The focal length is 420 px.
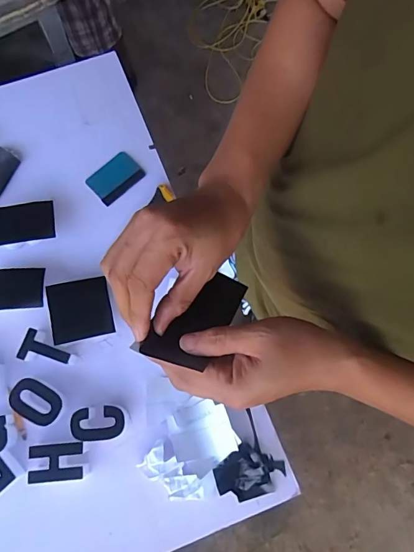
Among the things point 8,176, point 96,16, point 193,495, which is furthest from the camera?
point 96,16

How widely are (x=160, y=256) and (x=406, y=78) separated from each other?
196 mm

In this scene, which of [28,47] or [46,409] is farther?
[28,47]

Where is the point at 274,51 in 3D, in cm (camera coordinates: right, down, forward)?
(6.4, -21.3, 39.5)

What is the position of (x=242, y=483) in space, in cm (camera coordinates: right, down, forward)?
(5.6, 32.5, 65.1)

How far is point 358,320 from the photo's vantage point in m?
0.358

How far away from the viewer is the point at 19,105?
2.639 ft

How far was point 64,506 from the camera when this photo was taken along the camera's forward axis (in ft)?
2.191

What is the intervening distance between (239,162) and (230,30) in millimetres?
1733

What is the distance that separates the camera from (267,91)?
1.262ft

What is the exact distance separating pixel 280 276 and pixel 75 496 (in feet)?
1.664

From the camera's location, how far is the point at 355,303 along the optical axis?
13.89 inches

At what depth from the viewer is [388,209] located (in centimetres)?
29.6

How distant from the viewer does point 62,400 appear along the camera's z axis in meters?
0.684

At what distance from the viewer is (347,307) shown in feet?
1.192

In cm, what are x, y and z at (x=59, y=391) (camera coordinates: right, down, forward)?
(-24.3, 19.2, 68.8)

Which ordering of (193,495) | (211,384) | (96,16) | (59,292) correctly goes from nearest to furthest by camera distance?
(211,384) → (193,495) → (59,292) → (96,16)

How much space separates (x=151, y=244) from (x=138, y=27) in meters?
1.802

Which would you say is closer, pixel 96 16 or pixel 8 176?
pixel 8 176

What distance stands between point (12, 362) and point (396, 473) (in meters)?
1.221

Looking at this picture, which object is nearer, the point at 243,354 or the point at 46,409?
the point at 243,354

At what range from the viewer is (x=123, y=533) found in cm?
64.8

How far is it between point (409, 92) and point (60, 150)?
694mm
